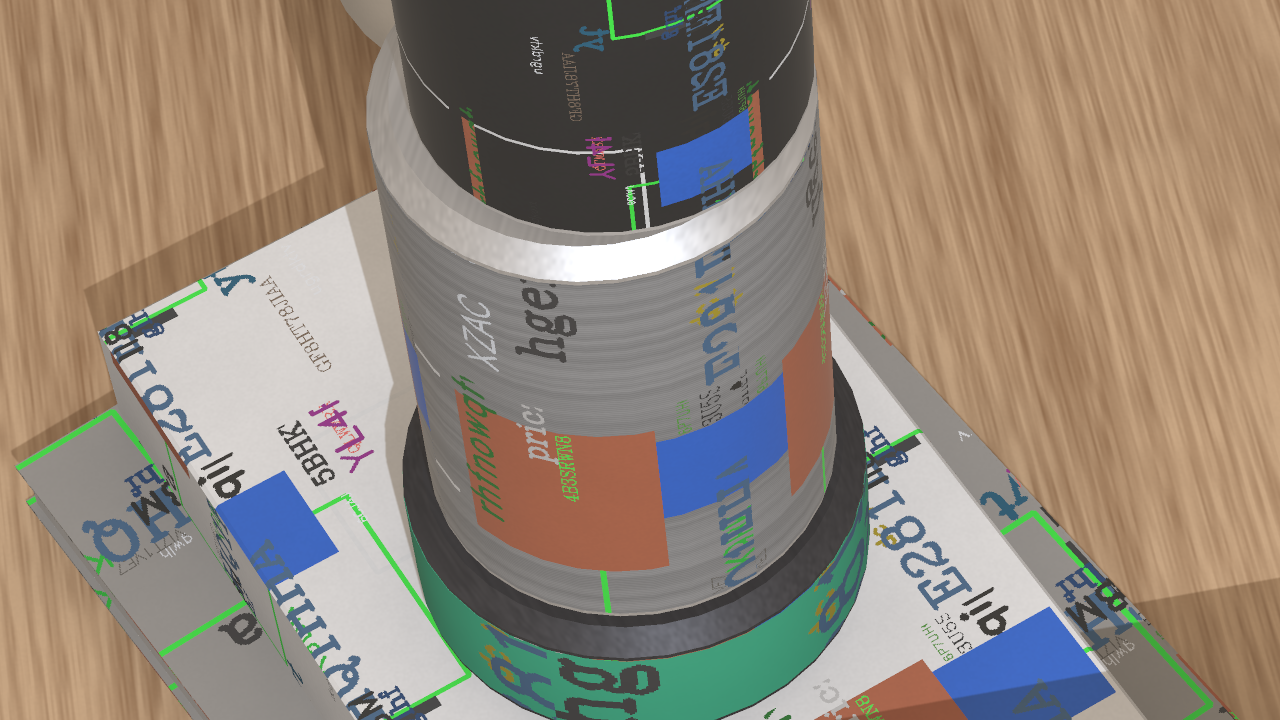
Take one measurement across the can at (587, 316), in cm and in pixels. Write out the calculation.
Physical size ≈ 7.2 cm
Endpoints: (403, 326), (828, 303)
Apparent size = √((828 - 403)² + (326 - 303)²) = 426 px
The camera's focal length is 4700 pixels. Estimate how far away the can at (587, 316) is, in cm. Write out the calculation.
Depth = focal length × physical size / apparent size = 4700 × 7.2 / 426 = 79.4 cm
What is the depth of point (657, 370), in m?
0.770
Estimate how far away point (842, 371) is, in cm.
90.6
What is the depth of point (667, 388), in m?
0.775
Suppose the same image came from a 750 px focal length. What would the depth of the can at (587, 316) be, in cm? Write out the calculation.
Depth = focal length × physical size / apparent size = 750 × 7.2 / 426 = 12.7 cm
